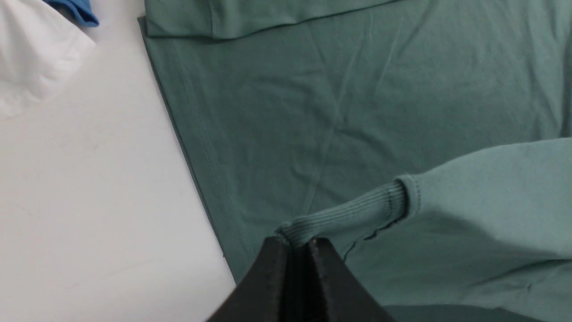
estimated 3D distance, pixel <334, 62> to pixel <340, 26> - 1.4in
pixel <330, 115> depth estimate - 13.9in
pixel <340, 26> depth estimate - 14.3in
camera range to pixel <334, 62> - 14.2in
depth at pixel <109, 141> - 14.2in
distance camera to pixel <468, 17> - 14.3in
